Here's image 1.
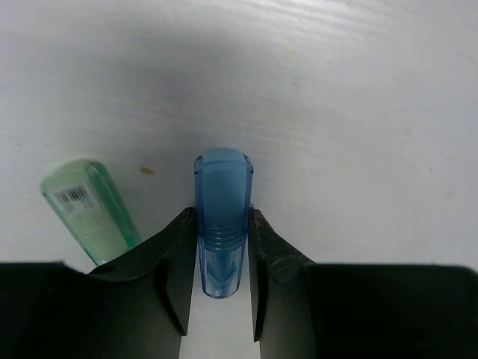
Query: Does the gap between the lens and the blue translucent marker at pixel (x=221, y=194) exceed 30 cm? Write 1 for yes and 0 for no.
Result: 0
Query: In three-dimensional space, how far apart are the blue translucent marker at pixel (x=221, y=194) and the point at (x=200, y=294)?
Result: 8.4 cm
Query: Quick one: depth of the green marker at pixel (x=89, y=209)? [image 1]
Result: 13.4 cm
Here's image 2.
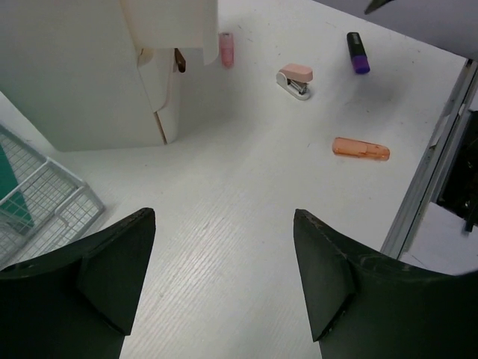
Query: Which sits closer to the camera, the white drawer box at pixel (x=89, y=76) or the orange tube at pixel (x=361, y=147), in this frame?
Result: the white drawer box
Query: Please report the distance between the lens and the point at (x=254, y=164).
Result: 44.3 cm
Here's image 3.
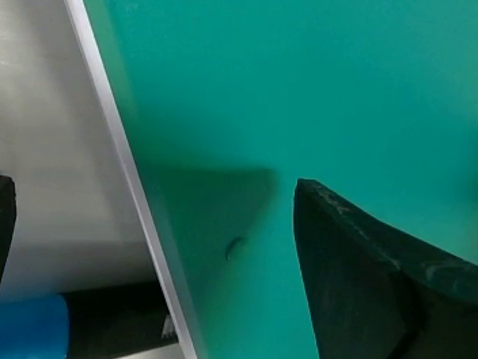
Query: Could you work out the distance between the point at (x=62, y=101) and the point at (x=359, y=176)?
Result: 10.9 cm
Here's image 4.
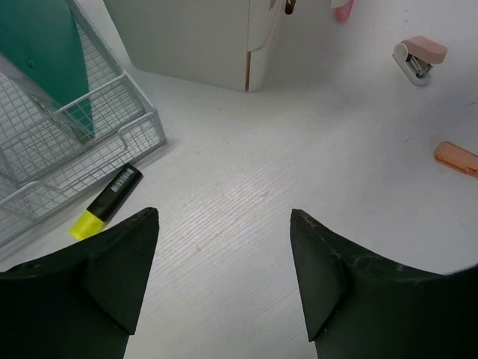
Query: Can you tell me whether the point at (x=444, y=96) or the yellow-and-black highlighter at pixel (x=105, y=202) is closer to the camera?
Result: the yellow-and-black highlighter at pixel (x=105, y=202)
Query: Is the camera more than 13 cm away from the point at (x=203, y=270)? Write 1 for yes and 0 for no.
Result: 1
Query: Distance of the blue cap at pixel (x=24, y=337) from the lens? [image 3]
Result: 15.6 cm
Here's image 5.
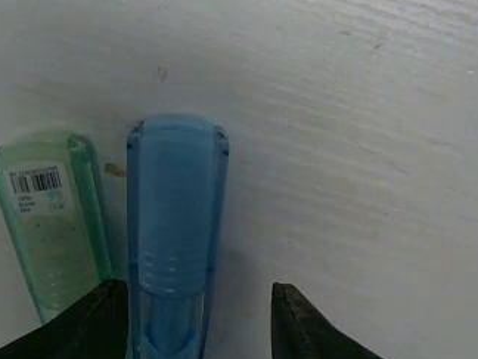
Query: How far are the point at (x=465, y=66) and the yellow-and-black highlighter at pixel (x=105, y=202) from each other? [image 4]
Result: 52.9 cm
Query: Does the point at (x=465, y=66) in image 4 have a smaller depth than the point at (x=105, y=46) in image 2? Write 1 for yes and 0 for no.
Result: 0
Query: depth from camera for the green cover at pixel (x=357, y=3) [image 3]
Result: 16.2 cm
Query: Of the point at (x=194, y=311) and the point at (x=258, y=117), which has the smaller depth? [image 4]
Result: the point at (x=194, y=311)
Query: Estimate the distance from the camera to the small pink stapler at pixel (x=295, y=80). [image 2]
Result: 48.9 cm
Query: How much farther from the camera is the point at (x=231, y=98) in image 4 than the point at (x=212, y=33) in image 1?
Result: 29.2 cm
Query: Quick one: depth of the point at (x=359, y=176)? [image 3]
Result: 19.8 cm
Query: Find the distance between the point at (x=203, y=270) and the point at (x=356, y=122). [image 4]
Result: 27.6 cm
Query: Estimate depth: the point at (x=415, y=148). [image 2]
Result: 45.6 cm
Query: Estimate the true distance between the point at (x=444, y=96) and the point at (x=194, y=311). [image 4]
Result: 43.5 cm
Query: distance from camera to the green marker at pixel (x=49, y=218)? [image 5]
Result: 15.5 cm
